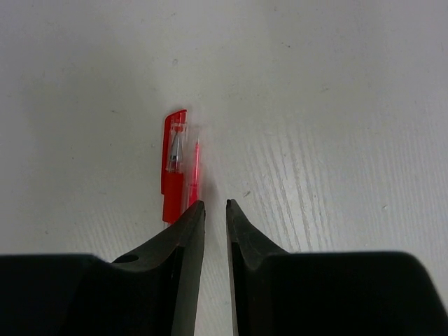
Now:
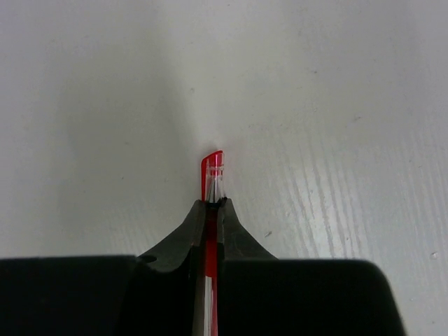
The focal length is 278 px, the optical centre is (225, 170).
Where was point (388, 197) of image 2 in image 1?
[350, 159]
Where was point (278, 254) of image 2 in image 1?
[256, 211]
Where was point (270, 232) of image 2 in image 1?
[248, 192]
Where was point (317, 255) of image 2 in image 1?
[289, 212]
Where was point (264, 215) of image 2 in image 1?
[243, 177]
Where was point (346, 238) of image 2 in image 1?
[313, 195]
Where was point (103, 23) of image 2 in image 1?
out of view
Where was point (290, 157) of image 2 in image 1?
[266, 124]
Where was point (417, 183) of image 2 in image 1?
[373, 147]
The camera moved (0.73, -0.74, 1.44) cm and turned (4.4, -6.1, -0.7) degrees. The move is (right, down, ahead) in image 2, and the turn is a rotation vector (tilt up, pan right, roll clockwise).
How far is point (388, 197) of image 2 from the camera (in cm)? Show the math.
Same point in image 1: (350, 159)
Lens distortion: small
With the camera's turn undone = (350, 159) rotated by (-4.4, 6.1, 0.7) degrees = (388, 182)
Parallax in y = 182 - 197 = -15 px
Pixels from centre = 182 - 170 = 12 px
Depth = (focal length * move down - pixels from centre * move ahead) / parallax = (278 * (-0.74) - 12 * 1.44) / (-15) = (-205.72 - 17.28) / (-15) = -223 / (-15) = 14.9 cm
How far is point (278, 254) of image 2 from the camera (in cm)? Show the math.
Same point in image 1: (256, 211)
Lens distortion: small
With the camera's turn undone = (256, 211) rotated by (-4.4, 6.1, 0.7) degrees = (286, 235)
Parallax in y = 235 - 254 = -19 px
Pixels from centre = 235 - 170 = 65 px
Depth = (focal length * move down - pixels from centre * move ahead) / parallax = (278 * (-0.74) - 65 * 1.44) / (-19) = (-205.72 - 93.6) / (-19) = -299.32 / (-19) = 15.8 cm
